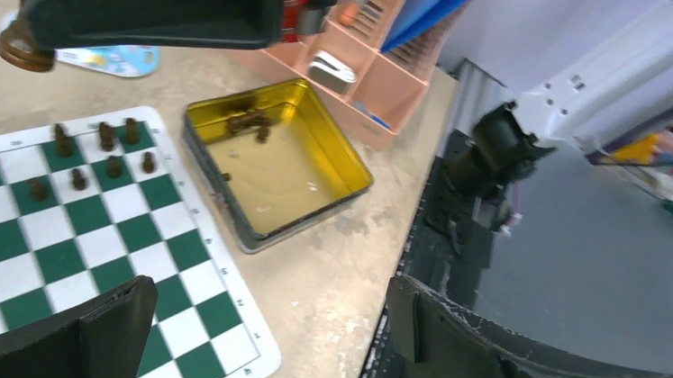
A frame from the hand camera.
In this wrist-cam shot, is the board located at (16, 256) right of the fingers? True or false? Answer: false
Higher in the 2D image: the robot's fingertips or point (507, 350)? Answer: the robot's fingertips
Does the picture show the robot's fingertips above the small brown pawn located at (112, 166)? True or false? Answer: false
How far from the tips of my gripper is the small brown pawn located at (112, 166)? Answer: around 32.0 cm
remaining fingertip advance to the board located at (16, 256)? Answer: around 12.8 cm
